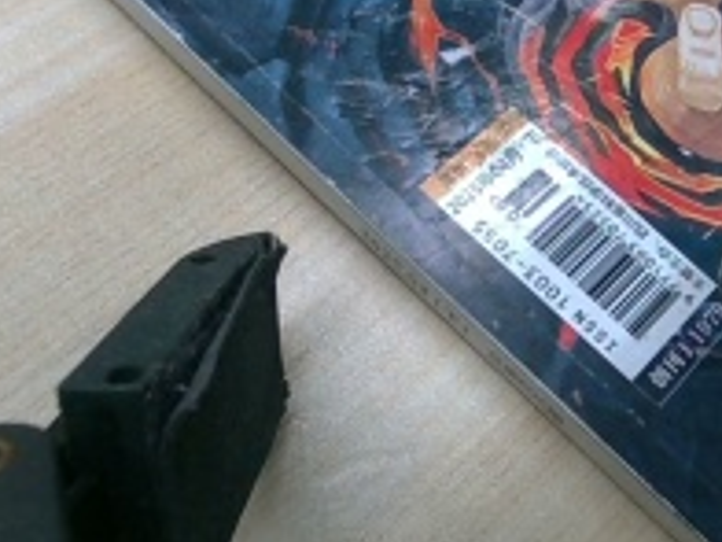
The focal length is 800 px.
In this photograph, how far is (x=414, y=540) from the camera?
0.103 metres

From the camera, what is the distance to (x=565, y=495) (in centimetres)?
10.4

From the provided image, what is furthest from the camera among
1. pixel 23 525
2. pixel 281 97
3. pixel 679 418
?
pixel 281 97

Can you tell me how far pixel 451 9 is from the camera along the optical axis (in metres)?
0.126

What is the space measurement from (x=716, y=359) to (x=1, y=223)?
0.102 metres

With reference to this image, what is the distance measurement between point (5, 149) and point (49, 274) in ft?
0.076

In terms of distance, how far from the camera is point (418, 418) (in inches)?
4.29

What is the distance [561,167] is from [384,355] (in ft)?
0.121

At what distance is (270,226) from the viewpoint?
0.121 m

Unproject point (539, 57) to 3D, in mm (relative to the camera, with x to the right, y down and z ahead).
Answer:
(28, -34, 121)

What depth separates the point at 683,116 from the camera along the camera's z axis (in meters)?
0.117

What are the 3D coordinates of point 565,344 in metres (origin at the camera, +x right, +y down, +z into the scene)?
(0.027, 0.010, 0.103)

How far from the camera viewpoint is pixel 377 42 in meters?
0.124

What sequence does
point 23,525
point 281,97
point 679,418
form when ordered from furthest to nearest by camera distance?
1. point 281,97
2. point 679,418
3. point 23,525

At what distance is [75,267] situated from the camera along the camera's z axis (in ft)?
0.393

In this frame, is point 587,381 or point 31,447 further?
point 587,381

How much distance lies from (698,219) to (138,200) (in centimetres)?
8.2

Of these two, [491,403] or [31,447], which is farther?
[491,403]

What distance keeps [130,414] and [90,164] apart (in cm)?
7.1

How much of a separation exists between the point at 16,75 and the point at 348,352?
7.1 cm

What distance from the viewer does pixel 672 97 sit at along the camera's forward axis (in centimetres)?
11.8

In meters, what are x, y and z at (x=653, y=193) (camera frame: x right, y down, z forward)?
(0.043, -0.011, 0.111)

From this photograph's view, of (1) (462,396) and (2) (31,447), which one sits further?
(1) (462,396)
